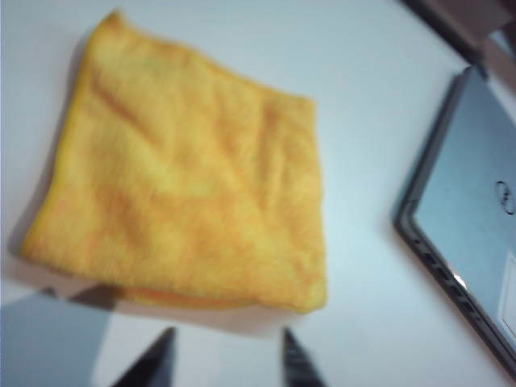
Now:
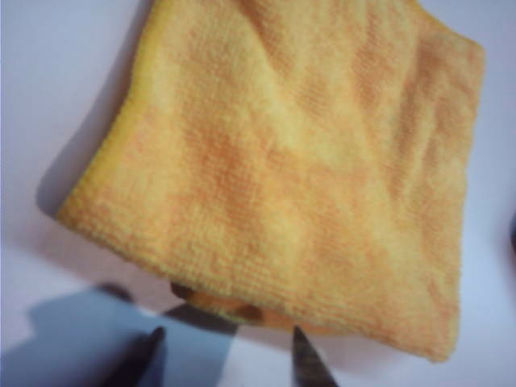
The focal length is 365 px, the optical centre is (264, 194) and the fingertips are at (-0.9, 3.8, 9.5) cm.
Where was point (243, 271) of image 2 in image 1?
[140, 269]
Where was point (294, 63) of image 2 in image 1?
[164, 140]
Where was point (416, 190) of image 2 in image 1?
[279, 202]
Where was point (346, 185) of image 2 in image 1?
[216, 207]
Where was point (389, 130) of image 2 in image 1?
[252, 166]
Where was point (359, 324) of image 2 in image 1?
[231, 291]
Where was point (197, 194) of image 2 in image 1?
[106, 229]
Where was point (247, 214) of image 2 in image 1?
[140, 235]
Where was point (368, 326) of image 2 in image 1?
[238, 293]
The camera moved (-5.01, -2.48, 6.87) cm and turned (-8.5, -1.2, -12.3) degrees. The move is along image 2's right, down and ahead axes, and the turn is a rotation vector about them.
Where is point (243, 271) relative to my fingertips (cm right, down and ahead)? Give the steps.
In image 1: (140, 269)
Lens distortion: small
With the camera's turn undone = (140, 269) rotated by (8.5, 1.2, 12.3) degrees = (143, 187)
Shift in x = 143 - 243 = -100 px
Pixels from centre = 143 - 264 = -121 px
Depth = (focal length * move right - pixels from centre * move ahead) / shift = (365 * (-5.01) - (-121) * 6.87) / (-100) = (-1828.65 - (-831.27)) / (-100) = -997.38 / (-100) = 10.0 cm
Right of the camera = (x - centre x) * depth / focal length = (243 - 264) * 10.0 / 365 = -0.6 cm
Down from the camera = (y - centre y) * depth / focal length = (271 - 194) * 10.0 / 365 = 2.1 cm
Offset = (right, down, depth) - fingertips = (-0.6, 2.1, 10.0) - (-0.9, 3.8, 9.5) = (0.3, -1.7, 0.5) cm
Between the fingers? maybe
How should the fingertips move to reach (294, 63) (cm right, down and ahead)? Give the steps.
In image 1: (164, 140)
Lens distortion: small
With the camera's turn undone = (164, 140) rotated by (8.5, 1.2, 12.3) degrees = (189, 64)
Shift in x = 189 - 294 = -105 px
Pixels from centre = 189 - 264 = -75 px
Depth = (focal length * move right - pixels from centre * move ahead) / shift = (365 * (-5.01) - (-75) * 6.87) / (-105) = (-1828.65 - (-515.25)) / (-105) = -1313.4 / (-105) = 12.5 cm
Right of the camera = (x - centre x) * depth / focal length = (294 - 264) * 12.5 / 365 = 1.0 cm
Down from the camera = (y - centre y) * depth / focal length = (63 - 194) * 12.5 / 365 = -4.5 cm
Offset = (right, down, depth) - fingertips = (1.0, -4.5, 12.5) - (-0.9, 3.8, 9.5) = (1.9, -8.3, 3.0) cm
Between the fingers? no
